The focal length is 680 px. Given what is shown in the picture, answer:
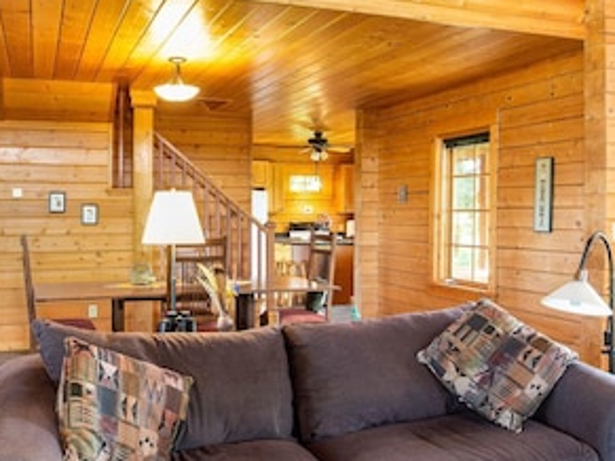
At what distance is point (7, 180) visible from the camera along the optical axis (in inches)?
242

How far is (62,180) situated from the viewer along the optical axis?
6.29 metres

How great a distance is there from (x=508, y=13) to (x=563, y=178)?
4.18ft

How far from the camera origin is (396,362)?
8.87 feet

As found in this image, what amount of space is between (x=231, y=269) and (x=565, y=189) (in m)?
2.94

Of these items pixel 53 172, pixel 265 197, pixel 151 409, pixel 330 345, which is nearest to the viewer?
pixel 151 409

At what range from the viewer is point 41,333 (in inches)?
92.4

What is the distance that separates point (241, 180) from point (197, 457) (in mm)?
5624

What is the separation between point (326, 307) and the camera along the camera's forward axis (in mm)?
5026

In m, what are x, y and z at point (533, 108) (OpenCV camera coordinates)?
(1.68, -0.91, 5.06)

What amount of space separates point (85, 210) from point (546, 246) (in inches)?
161

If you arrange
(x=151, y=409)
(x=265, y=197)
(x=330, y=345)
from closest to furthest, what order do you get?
(x=151, y=409) < (x=330, y=345) < (x=265, y=197)

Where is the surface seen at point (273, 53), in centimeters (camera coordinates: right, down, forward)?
(-24, -125, 477)

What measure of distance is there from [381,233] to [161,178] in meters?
2.35

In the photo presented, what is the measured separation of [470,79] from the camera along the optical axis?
5633 mm

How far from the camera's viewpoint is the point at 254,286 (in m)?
4.76

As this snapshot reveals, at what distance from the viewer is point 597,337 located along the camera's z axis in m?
4.39

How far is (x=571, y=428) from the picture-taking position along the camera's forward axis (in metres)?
2.49

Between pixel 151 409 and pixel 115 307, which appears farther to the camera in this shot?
pixel 115 307

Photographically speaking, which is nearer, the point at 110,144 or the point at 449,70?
the point at 449,70

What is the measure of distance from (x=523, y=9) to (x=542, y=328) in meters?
2.25

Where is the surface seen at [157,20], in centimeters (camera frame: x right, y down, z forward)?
(-89, -124, 396)

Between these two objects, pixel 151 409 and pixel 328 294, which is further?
pixel 328 294
